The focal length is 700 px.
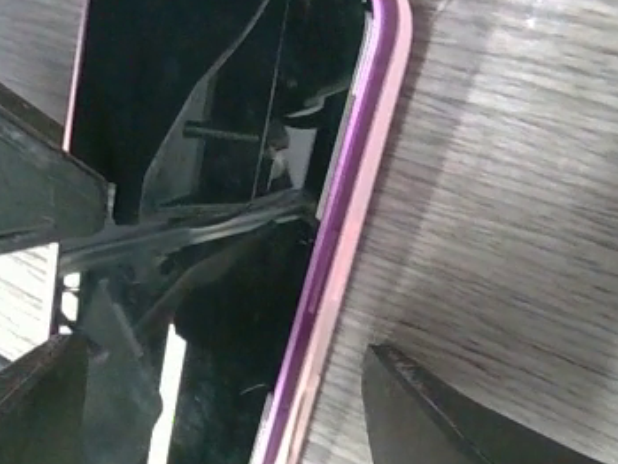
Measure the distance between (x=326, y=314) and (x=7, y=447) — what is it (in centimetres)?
6.7

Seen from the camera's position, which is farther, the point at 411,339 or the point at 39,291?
the point at 39,291

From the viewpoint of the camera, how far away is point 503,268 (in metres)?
0.138

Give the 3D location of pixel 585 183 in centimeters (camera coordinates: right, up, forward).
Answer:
(4.9, 0.8, 13.0)

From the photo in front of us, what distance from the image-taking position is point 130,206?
0.496 feet

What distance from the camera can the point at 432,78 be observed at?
139 mm

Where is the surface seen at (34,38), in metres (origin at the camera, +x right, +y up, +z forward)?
(-0.072, 0.051, 0.179)

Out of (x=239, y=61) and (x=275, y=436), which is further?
(x=275, y=436)

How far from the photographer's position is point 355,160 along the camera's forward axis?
0.128 meters

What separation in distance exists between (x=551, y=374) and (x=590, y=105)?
5.0 centimetres

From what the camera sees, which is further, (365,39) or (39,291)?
(39,291)

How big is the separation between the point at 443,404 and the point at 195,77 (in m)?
0.077

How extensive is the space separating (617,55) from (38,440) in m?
0.118

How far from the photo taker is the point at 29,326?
19.6 centimetres

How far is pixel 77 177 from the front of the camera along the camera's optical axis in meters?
0.142

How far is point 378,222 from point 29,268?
0.106 m

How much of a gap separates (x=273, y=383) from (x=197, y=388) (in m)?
0.024

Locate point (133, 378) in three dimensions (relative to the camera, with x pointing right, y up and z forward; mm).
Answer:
(-43, -36, 166)

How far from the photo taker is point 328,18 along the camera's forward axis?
0.122 metres

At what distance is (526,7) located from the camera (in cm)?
13.0

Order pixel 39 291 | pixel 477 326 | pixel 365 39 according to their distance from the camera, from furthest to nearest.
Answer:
pixel 39 291
pixel 477 326
pixel 365 39

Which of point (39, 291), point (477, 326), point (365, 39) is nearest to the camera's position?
point (365, 39)

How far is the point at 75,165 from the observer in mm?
141
